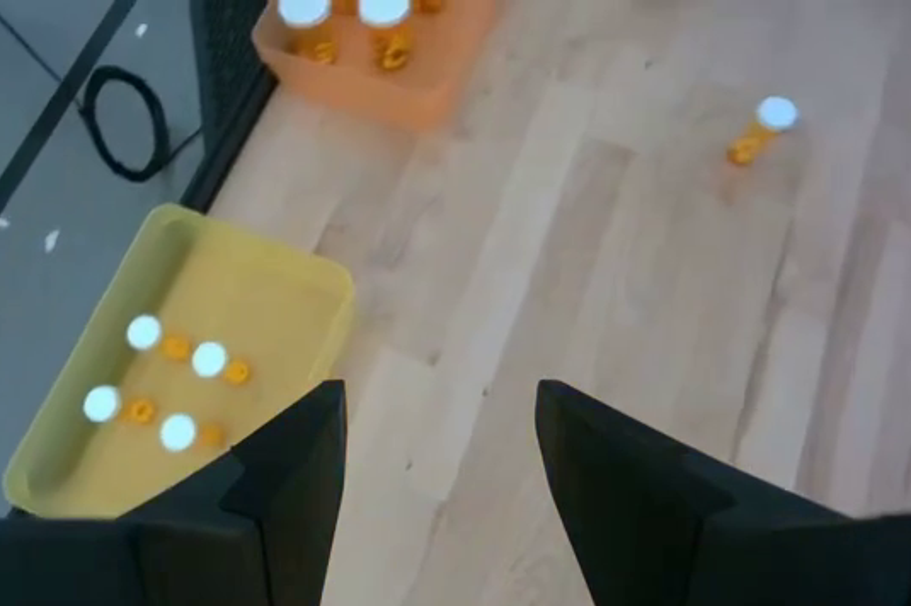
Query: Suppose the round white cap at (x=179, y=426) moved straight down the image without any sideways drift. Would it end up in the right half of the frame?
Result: no
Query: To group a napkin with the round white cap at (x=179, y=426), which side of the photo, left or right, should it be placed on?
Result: left
